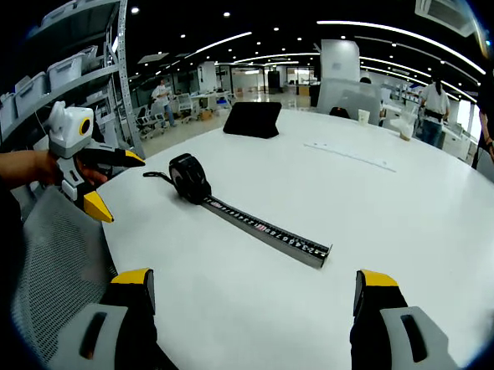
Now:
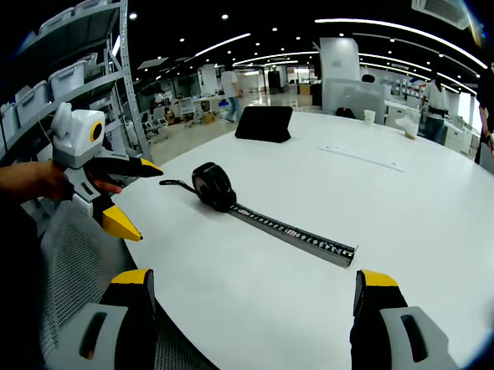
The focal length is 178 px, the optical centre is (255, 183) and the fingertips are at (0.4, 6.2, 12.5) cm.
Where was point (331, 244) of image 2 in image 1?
[302, 242]
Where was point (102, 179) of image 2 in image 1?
[91, 168]
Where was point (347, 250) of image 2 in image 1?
[320, 249]
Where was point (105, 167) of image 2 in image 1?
[93, 157]
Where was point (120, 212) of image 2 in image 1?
[98, 196]
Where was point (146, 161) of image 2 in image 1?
[130, 153]
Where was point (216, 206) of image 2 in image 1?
[189, 197]
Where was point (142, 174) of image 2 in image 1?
[125, 164]
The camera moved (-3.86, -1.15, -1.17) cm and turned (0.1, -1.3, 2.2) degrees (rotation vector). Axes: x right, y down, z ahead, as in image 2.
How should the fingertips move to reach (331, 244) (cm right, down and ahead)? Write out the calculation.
In image 1: (302, 242)
Lens distortion: too large to triangulate
Depth ≈ 22.9 cm
Right of the camera ≈ 11.0 cm
Down from the camera ≈ 8.8 cm
Offset = (right, down, depth) − fingertips = (11.0, 8.8, 22.9) − (0.4, 6.2, 12.5) = (10.6, 2.6, 10.4) cm
Between the fingers? no
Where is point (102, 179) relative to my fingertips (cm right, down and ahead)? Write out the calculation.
In image 1: (91, 168)
Lens distortion: too large to triangulate
Depth ≈ 19.4 cm
Right of the camera ≈ -22.9 cm
Down from the camera ≈ -0.7 cm
Offset = (right, down, depth) − fingertips = (-22.9, -0.7, 19.4) − (0.4, 6.2, 12.5) = (-23.3, -6.9, 6.9) cm
Between the fingers? no
